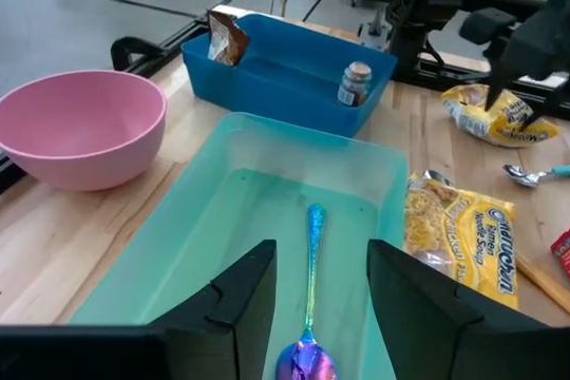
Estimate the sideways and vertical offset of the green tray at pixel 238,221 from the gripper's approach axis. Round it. Left 7cm, down 9cm
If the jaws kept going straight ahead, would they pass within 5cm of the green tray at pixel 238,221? No
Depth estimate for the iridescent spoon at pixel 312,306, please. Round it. 28cm
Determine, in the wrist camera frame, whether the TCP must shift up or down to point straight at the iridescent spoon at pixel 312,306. Down
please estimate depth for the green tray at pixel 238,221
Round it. 34cm
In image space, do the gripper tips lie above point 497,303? Yes
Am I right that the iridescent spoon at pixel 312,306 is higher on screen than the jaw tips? No
